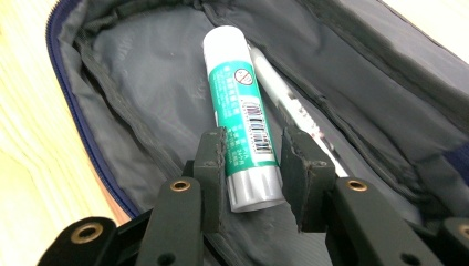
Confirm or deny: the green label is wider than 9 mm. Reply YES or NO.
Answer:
YES.
